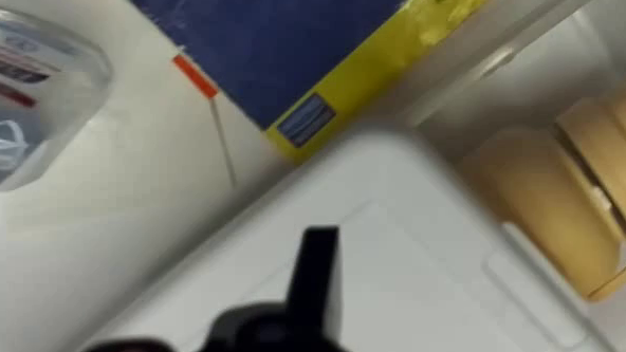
the yellow-orange bottle at pixel (619,155) distance from lens - 33.6 centimetres.
more remote of the surface at (228,32) and the white lid at pixel (406,261) - The surface at (228,32).
sensor-to-surface at (256,114) distance - 36.6 centimetres.
less depth (the surface at (80,242) vs the surface at (423,86)) - The surface at (423,86).
depth of the surface at (218,16) - 35.0 centimetres.
